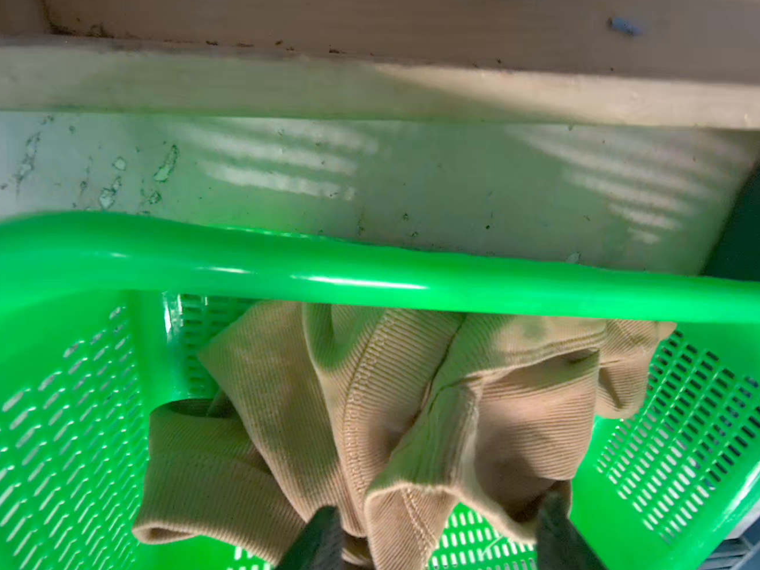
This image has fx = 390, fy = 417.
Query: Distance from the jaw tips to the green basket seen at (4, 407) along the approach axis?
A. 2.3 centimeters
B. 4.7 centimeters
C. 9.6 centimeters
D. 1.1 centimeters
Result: A.
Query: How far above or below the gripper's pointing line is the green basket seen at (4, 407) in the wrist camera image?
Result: Up by 1.0 centimeters
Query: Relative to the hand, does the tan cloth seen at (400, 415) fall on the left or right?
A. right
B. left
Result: B.
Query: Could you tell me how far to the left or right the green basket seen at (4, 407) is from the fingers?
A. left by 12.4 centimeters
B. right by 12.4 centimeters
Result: A.
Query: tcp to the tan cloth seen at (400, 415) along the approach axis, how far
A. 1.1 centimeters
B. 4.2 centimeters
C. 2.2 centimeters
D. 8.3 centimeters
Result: B.
